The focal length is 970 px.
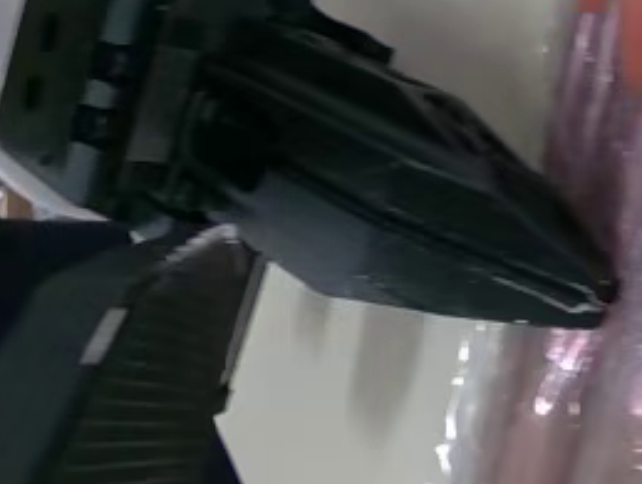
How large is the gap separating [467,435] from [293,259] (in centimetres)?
4.0

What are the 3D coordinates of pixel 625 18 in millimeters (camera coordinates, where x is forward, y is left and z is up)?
(116, -38, 28)

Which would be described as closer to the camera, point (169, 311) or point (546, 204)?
point (169, 311)

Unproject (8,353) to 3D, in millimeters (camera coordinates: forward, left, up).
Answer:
(73, 22, -8)

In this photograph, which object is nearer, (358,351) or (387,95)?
(387,95)

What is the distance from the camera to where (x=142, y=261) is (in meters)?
0.083

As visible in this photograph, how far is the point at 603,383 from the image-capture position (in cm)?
12.6

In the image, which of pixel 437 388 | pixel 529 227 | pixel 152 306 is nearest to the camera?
pixel 152 306

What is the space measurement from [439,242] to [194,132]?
47mm

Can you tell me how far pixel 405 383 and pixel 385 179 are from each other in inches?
2.37

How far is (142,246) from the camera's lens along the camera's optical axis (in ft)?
0.288

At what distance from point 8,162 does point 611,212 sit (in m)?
0.099

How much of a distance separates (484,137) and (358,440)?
8.5 cm

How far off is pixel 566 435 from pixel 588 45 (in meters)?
0.054

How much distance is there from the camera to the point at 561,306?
118 millimetres

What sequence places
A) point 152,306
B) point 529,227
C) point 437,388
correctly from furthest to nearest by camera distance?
point 437,388
point 529,227
point 152,306

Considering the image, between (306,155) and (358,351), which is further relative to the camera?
(358,351)

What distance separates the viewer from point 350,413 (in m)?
0.198

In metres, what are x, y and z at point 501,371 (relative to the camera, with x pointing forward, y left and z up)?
(0.147, -0.028, -0.019)

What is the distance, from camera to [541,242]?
0.116m

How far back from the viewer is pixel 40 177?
16.0cm

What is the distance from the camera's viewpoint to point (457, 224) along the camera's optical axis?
12.1 centimetres

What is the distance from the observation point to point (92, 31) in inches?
5.79
